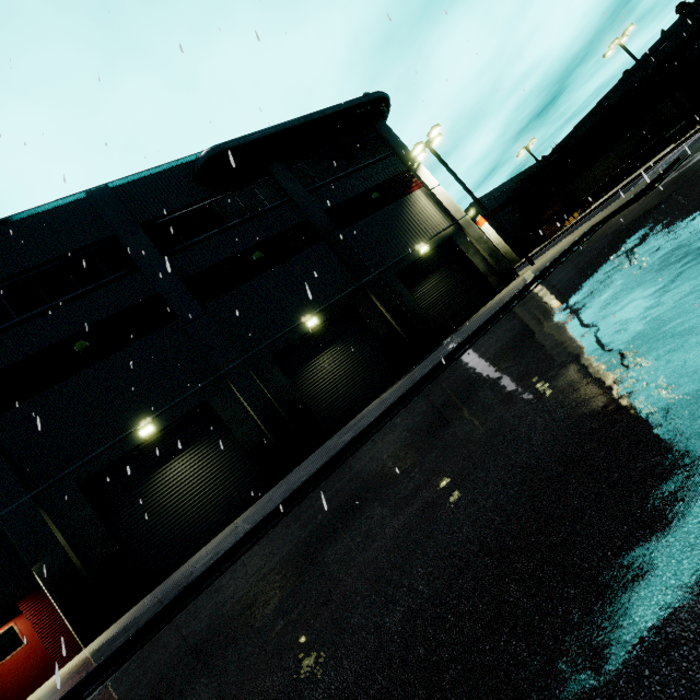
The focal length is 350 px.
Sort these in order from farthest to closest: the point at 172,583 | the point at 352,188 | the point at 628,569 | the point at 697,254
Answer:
the point at 352,188, the point at 172,583, the point at 697,254, the point at 628,569

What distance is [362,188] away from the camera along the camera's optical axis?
20.0 metres

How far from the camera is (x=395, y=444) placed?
676cm

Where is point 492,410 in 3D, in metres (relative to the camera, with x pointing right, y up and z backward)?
(1.87, -0.79, -4.58)

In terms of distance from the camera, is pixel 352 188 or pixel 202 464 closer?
pixel 202 464

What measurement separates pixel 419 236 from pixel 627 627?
20.3 meters

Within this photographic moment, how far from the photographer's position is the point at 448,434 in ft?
16.3

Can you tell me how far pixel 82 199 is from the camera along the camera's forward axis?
15.3 m

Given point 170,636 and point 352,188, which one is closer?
point 170,636

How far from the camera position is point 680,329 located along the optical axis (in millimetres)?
3027

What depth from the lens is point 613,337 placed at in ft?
12.8

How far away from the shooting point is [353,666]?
7.31 feet

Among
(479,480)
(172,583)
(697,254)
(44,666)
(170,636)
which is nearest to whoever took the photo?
(479,480)

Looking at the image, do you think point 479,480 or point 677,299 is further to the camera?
point 677,299

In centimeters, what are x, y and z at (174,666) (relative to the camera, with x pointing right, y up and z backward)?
(-229, -413, -457)

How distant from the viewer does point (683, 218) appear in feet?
21.1

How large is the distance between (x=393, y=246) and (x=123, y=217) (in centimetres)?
1291

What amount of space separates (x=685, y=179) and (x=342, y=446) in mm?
12658

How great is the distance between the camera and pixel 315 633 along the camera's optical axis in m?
2.88

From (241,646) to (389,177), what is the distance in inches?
869

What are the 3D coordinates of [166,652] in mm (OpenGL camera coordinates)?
(-2805, -4631, -5359)

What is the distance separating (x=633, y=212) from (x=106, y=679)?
1866 centimetres

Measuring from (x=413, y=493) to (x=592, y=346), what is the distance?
2.71 meters
